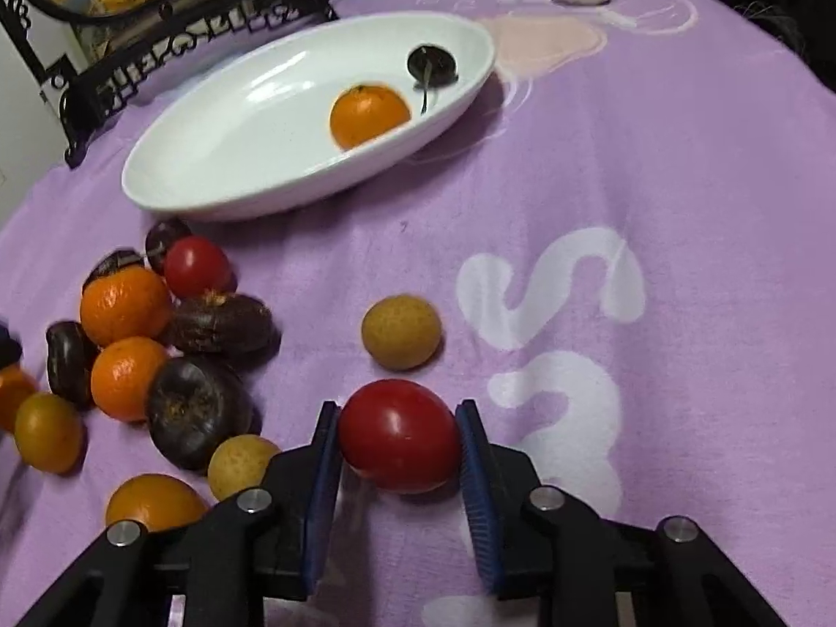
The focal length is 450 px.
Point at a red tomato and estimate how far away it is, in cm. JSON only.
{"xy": [398, 432], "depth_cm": 10.4}
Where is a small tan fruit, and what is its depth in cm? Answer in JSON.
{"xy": [402, 327], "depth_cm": 13.8}
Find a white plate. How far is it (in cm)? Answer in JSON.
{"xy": [247, 145], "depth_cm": 28.3}
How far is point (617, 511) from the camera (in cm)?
9.7
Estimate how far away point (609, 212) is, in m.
0.165
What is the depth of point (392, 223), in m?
0.199
